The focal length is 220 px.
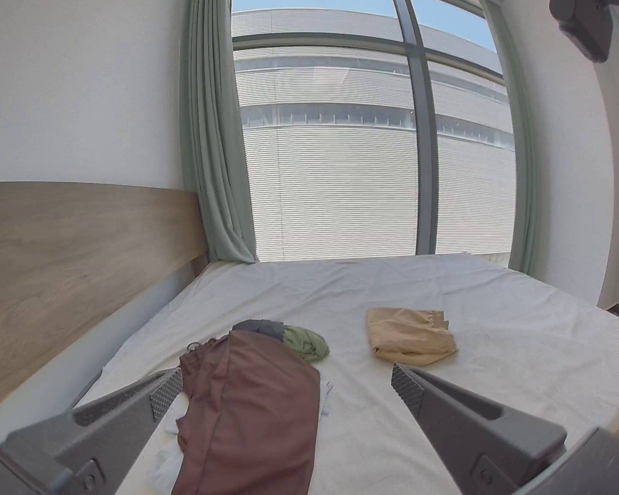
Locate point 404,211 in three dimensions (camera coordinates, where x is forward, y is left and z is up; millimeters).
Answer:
(1673, -734, 274)

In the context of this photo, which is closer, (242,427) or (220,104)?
(242,427)

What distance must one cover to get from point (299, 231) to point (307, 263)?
0.251 m

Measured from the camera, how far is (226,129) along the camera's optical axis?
1219 millimetres

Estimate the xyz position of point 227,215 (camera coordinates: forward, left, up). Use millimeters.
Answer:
(1302, 497, 199)

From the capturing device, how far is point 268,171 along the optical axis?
4.745ft

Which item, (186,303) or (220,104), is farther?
(220,104)

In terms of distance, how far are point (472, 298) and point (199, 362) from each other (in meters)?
1.013

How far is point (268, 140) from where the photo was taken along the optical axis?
141.7 centimetres

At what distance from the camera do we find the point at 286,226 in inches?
59.64

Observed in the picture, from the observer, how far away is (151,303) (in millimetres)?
723

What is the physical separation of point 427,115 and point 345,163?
2.410 feet

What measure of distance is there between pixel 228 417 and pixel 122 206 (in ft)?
2.365

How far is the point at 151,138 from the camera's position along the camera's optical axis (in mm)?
825

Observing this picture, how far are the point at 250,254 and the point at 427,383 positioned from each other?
141.2cm

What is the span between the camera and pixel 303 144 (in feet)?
4.779

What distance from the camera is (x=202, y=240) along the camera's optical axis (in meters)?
1.298

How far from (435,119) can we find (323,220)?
1189 millimetres

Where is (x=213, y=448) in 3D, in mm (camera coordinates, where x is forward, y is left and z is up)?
(238, 133, -297)

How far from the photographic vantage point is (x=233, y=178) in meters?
1.296

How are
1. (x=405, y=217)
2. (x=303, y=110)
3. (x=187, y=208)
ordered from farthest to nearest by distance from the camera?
(x=405, y=217) → (x=303, y=110) → (x=187, y=208)

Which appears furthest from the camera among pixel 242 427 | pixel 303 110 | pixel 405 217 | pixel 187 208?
pixel 405 217

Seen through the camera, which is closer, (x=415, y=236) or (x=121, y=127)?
(x=121, y=127)
